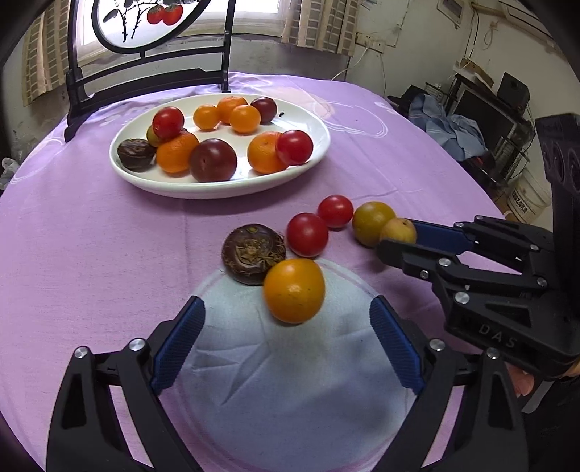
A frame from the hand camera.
A point further along the ray from the dark brown rough fruit at (252, 249) past the dark wrinkled fruit at (136, 153) lies on which side of the dark wrinkled fruit at (136, 153), left or right? Answer: left
After a 180-degree roll of the camera about its lens axis, is the dark wrinkled fruit at (136, 153) pictured to the left or right of the dark brown rough fruit at (252, 249)? Answer: right
